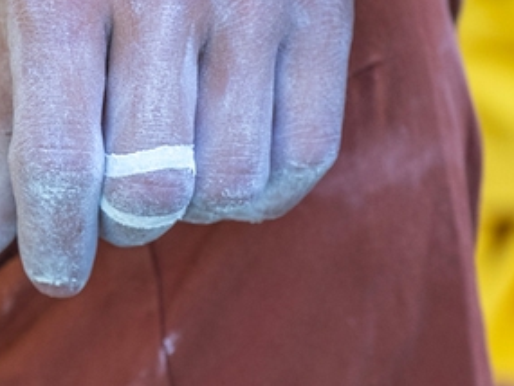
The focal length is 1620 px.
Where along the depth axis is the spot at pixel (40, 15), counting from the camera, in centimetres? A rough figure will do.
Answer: That's 39 cm.
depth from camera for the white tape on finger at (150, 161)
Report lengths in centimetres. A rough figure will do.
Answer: Somewhere near 38 cm.
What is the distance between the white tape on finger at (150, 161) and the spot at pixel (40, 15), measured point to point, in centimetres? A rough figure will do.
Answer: I get 4 cm.
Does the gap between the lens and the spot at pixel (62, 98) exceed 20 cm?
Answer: Yes
